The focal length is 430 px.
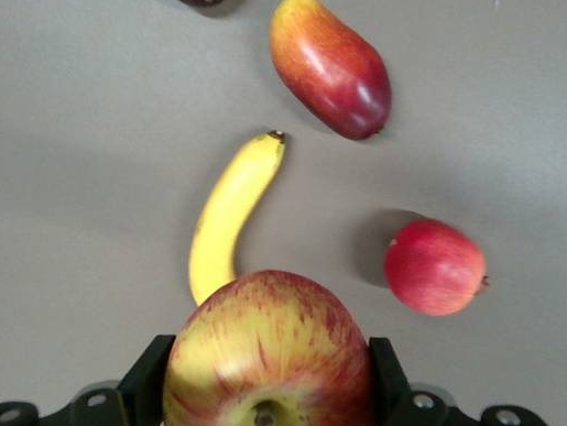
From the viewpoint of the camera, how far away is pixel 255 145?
34.6cm

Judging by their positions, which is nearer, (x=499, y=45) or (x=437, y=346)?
(x=499, y=45)

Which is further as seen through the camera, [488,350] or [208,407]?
[488,350]

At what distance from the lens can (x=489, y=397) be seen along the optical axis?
424 mm

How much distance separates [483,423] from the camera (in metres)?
0.10

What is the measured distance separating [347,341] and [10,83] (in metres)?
0.38

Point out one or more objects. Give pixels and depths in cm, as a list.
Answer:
- banana [231, 218]: 35.5 cm
- apple [268, 372]: 12.2 cm

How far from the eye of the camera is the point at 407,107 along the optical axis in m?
0.36

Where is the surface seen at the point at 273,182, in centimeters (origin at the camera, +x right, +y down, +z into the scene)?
(-0.9, -2.8, 38.2)

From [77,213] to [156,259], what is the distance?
0.273ft

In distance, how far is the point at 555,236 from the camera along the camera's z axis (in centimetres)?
38.0

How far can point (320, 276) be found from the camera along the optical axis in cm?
40.1

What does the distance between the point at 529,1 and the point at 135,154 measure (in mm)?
355

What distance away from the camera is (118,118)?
0.38 meters

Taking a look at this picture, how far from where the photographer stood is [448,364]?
41.7 centimetres

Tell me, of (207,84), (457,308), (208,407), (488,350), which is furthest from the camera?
(488,350)

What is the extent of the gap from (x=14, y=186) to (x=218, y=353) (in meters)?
0.36

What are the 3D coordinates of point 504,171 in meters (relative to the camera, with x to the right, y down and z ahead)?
(0.196, -0.037, 0.368)
